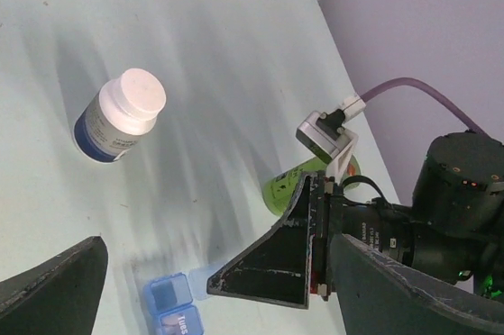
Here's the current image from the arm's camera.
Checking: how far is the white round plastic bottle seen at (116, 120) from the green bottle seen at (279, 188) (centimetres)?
22.2cm
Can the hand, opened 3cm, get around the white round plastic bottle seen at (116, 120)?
no
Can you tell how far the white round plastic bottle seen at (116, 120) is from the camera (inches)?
11.7in
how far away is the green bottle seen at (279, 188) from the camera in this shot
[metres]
0.455m
